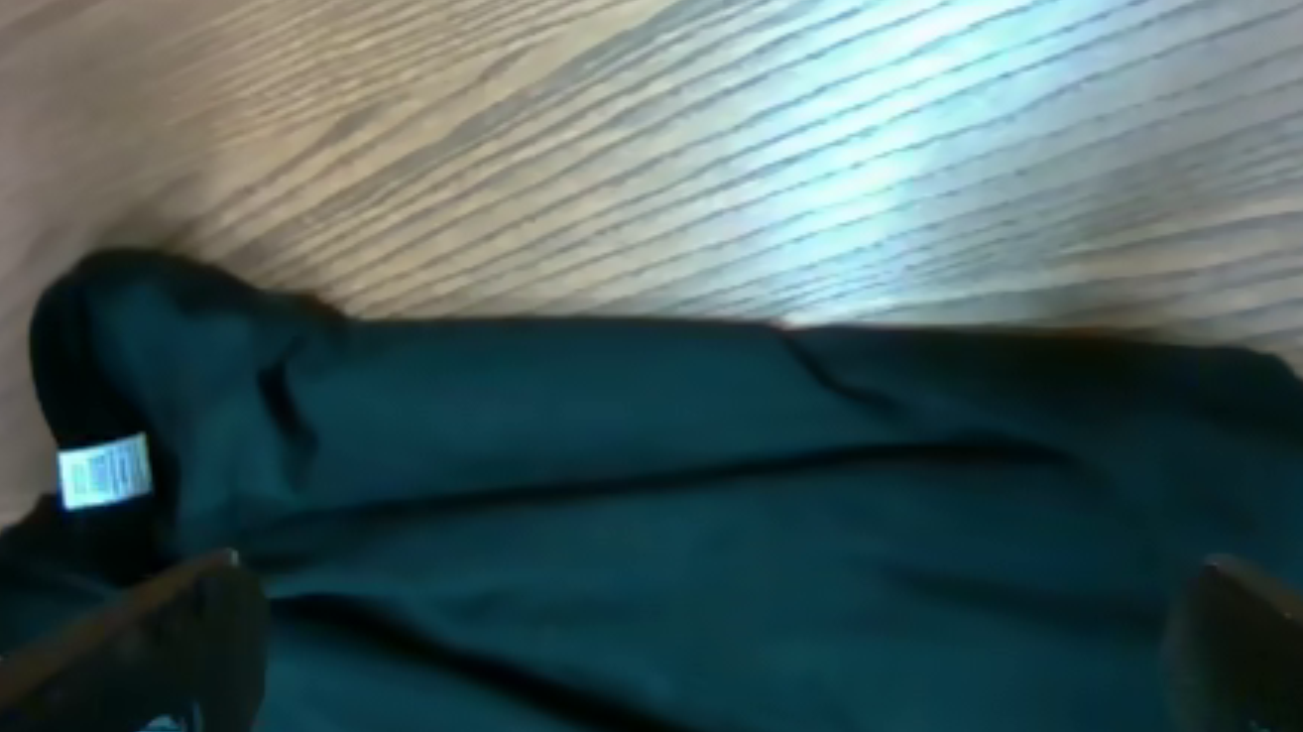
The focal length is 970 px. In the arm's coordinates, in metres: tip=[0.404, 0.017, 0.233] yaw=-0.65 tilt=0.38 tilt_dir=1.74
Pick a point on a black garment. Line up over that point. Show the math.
Black garment: at (667, 554)
Where the gripper would land: (920, 239)
Gap right in the image ≈ -0.087 m
Gap up in the image ≈ -0.123 m
Image right, in the arm's axes = (cos(yaw), sin(yaw)) = (cos(-0.65), sin(-0.65)) = (0.796, -0.605)
Image up, in the arm's axes = (-sin(yaw), cos(yaw)) = (0.605, 0.796)
Move = gap right × image right + gap up × image up = -0.087 × (0.796, -0.605) + (-0.123) × (0.605, 0.796) = (-0.144, -0.045) m
Target = tip + move = (0.404, 0.017) + (-0.144, -0.045) = (0.260, -0.028) m
Length of the move = √((-0.144)² + (-0.045)²) = 0.151 m
Lined up already (within 0.02 m)? 0.151 ≥ 0.02, so no
